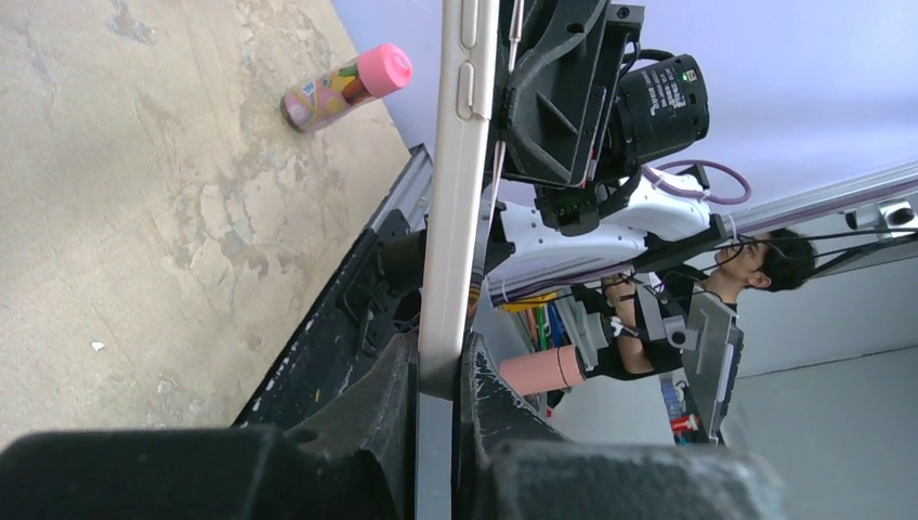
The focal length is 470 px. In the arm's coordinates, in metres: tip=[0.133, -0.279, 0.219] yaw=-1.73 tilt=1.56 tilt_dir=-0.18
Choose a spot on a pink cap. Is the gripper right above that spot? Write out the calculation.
Pink cap: pixel (383, 64)
Spot straight below the gripper: (55, 451)
Gap right in the image ~ 0.031 m
Gap up in the image ~ 0.333 m
Image right, in the arm's axes = (cos(yaw), sin(yaw)) = (cos(-1.73), sin(-1.73)) = (-0.159, -0.987)
Image up, in the arm's axes = (-sin(yaw), cos(yaw)) = (0.987, -0.159)
Move = gap right * image right + gap up * image up = 0.031 * (-0.159, -0.987) + 0.333 * (0.987, -0.159) = (0.324, -0.084) m
New position = tip + move = (0.133, -0.279) + (0.324, -0.084) = (0.457, -0.363) m
Length of the move = sqrt(0.324**2 + (-0.084)**2) = 0.335 m
Lined up (within 0.02 m)? 0.335 >= 0.02, so no
